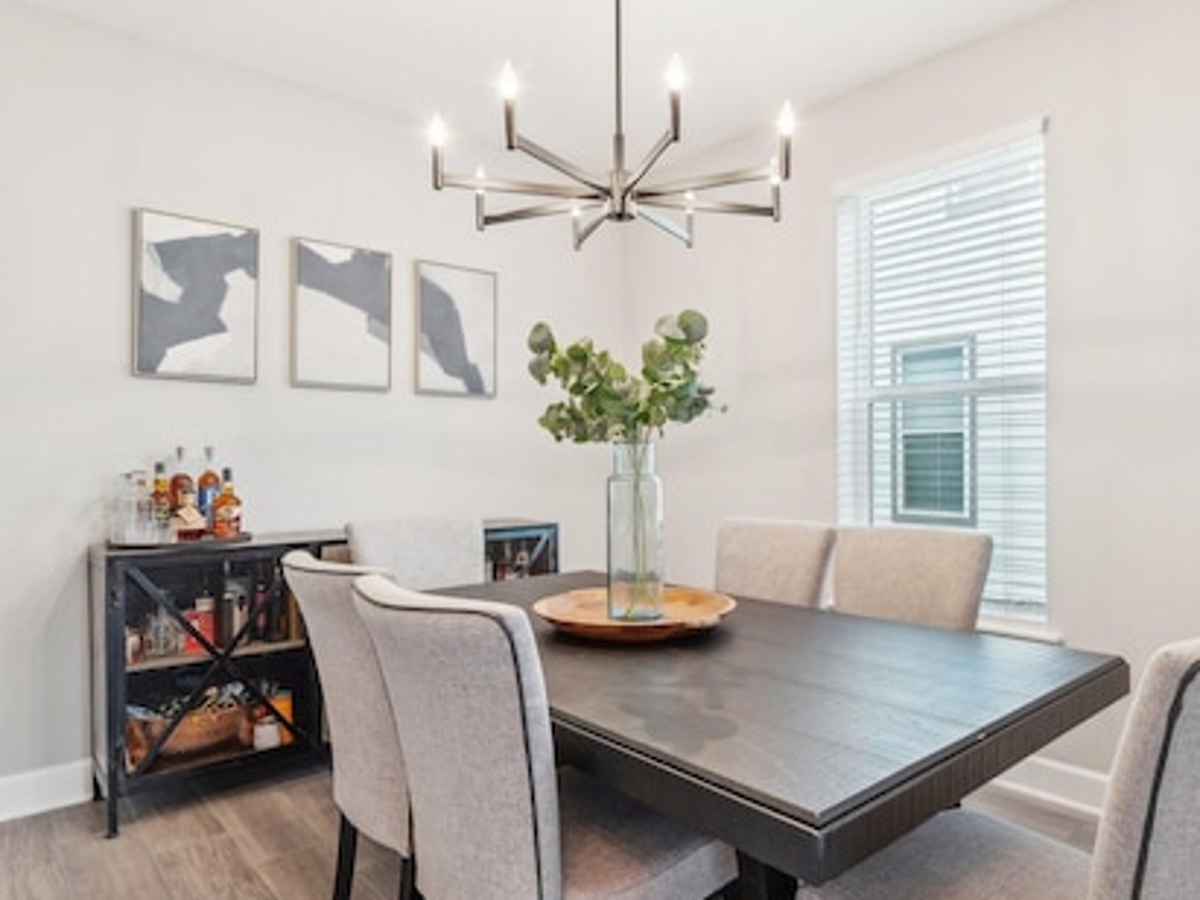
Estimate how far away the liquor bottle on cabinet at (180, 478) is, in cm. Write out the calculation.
Edge pixels: (178, 444), (178, 511)
Physical span: about 22.7 cm
Span in pixels = 511 - 444 = 67 px
Focal length: about 810 px
Depth = focal length * physical span / span in pixels = 810 * 22.7 / 67 = 274.4 cm
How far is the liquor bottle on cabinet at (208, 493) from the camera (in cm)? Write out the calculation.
Edge pixels: (213, 448), (207, 528)
Physical span: about 28.1 cm
Span in pixels = sqrt((213 - 207)^2 + (528 - 448)^2) = 80 px
Depth = focal length * physical span / span in pixels = 810 * 28.1 / 80 = 284.5 cm
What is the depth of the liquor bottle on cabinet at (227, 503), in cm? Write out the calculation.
Edge pixels: (225, 467), (225, 539)
Physical span: about 24.9 cm
Span in pixels = 539 - 467 = 72 px
Depth = focal length * physical span / span in pixels = 810 * 24.9 / 72 = 280.1 cm
